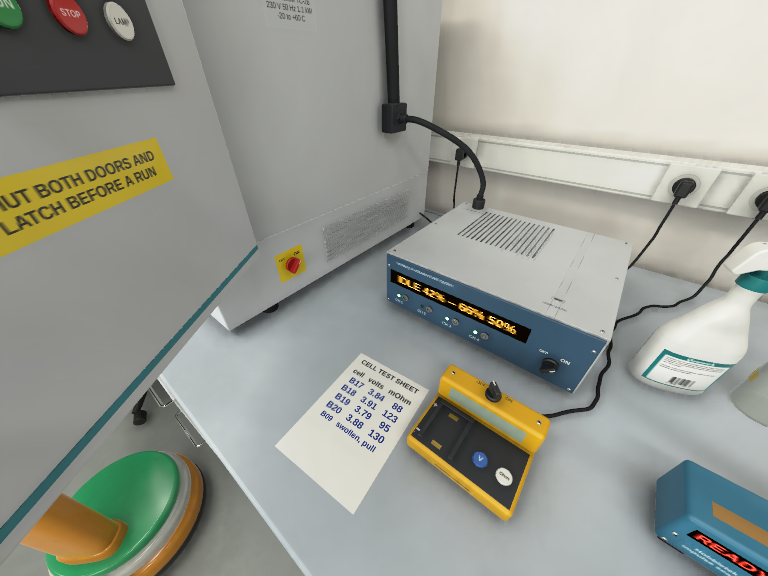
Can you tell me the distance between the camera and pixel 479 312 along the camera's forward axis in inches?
20.35

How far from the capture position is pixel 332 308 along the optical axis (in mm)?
669

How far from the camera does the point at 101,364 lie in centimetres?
24.2

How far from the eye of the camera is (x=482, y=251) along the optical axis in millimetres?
598

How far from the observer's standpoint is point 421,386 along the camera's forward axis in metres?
0.502

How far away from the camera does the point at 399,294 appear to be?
63.2cm

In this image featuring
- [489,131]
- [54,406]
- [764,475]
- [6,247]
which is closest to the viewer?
[6,247]

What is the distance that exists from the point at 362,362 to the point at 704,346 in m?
0.534

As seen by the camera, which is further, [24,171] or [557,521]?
[557,521]

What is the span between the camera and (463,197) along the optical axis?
1042mm

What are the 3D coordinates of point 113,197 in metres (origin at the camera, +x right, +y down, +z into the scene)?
(-0.232, -0.077, 0.246)

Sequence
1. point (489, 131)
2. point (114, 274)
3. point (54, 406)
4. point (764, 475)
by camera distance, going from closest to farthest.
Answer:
1. point (54, 406)
2. point (114, 274)
3. point (764, 475)
4. point (489, 131)

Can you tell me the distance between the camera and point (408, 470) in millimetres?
397

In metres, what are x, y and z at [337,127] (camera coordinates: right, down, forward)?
(-0.097, -0.335, 0.598)

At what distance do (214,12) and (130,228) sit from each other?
13.02 inches

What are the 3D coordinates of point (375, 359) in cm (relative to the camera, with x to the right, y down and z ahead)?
(-1.6, 13.7, 55.0)

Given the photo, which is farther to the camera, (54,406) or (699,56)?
(699,56)

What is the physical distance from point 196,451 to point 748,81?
2038 millimetres

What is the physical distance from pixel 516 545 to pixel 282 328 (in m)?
0.514

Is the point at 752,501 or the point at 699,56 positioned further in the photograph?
the point at 699,56

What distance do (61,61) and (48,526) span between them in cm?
106.4

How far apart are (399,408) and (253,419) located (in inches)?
9.20

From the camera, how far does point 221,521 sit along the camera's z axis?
107.3cm
